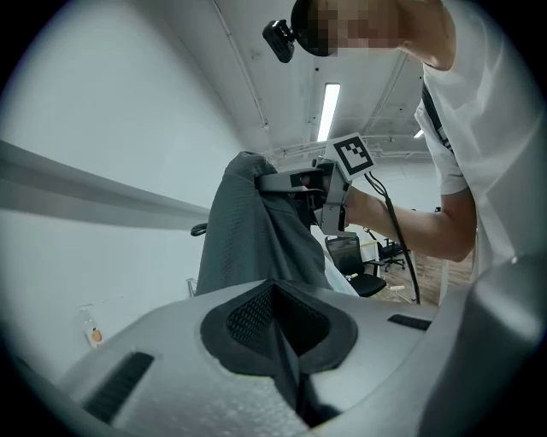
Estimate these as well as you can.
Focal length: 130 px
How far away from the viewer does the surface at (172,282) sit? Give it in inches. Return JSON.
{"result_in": 25.8}
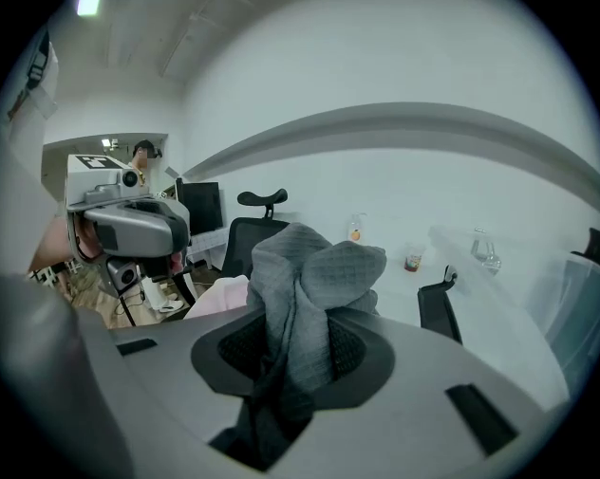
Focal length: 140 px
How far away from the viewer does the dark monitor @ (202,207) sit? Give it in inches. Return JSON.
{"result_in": 46.7}
